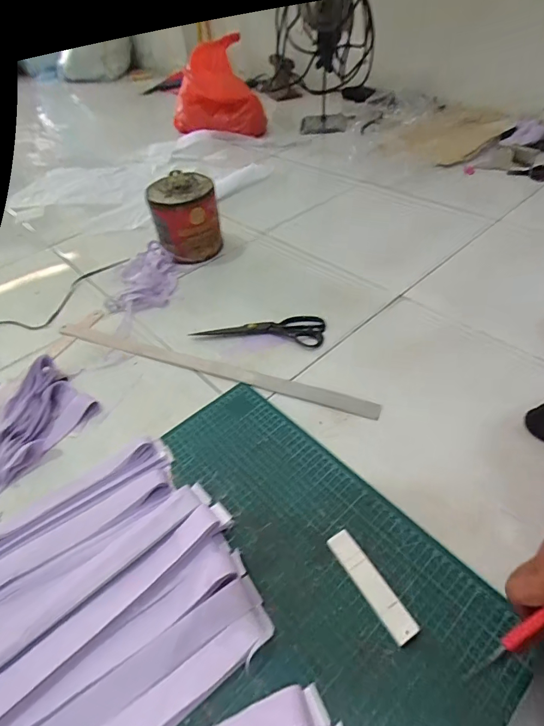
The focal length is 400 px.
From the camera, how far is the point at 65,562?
45.2cm

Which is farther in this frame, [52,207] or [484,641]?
[52,207]

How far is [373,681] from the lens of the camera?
0.37 metres

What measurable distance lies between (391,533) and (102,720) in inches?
13.15

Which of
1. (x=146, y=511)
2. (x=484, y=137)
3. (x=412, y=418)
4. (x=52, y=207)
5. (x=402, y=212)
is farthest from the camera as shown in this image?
(x=484, y=137)

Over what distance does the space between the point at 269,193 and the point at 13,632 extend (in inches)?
46.79

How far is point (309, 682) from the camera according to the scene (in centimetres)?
37.4

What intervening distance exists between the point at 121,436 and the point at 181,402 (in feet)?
0.34

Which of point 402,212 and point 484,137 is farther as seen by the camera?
point 484,137

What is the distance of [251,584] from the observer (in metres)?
0.43

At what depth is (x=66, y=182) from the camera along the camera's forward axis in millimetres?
1339

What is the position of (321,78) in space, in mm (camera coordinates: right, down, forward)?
(168, -958, 1345)

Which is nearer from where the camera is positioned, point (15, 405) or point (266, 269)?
point (15, 405)

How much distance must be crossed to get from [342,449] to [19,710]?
42.7 centimetres

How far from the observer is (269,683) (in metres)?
0.37

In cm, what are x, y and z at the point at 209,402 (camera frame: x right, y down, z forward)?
(-9.9, 6.3, 63.3)

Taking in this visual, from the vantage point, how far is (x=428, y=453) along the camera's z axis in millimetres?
553

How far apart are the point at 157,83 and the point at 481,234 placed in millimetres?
1845

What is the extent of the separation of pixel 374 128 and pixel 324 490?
128.3cm

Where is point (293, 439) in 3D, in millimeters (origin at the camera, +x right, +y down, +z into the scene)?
(31, 109, 565)

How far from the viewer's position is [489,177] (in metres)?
1.13

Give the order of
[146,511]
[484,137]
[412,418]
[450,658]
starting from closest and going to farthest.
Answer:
1. [450,658]
2. [146,511]
3. [412,418]
4. [484,137]

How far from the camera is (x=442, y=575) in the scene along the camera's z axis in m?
0.43
